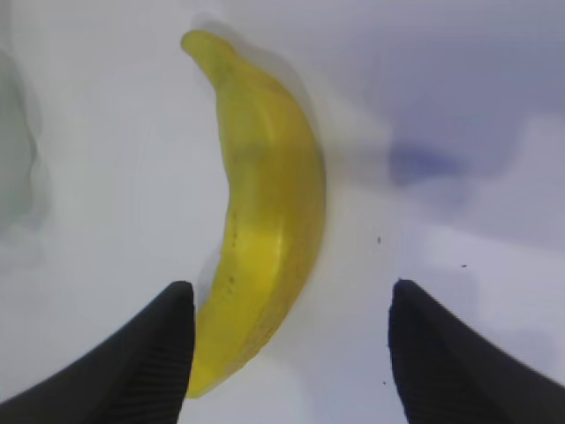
Give the lateral move that would center the gripper on the banana at <260, 222>. Tell me briefly.
From here, 11 mm left.
find the forward offset of the banana at <260, 222> from the fingertips along the gripper's axis
Tell me briefly.
Around 43 mm forward.
Along the gripper frame's vertical axis, how far is the banana at <260, 222> from where the gripper points? Answer in a sentence.
Move 8 mm up.
